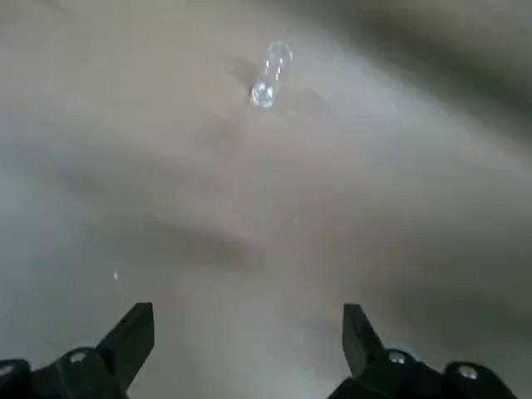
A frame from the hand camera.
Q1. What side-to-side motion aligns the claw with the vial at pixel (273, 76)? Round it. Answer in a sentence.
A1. For the fingers to line up with the vial at pixel (273, 76), the hand should shift 1 cm right.

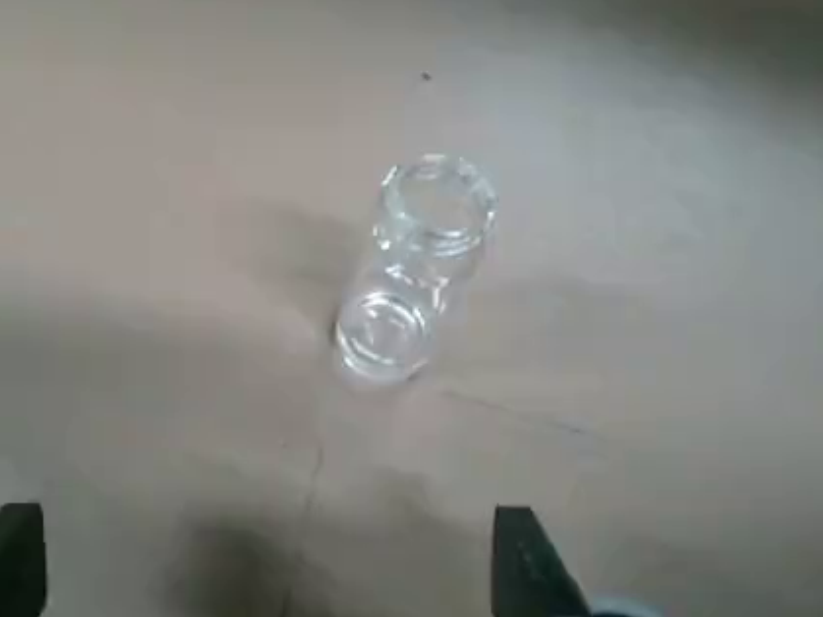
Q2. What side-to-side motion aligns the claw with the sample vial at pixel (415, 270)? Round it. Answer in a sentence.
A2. For the fingers to line up with the sample vial at pixel (415, 270), the hand should shift 3 cm right.

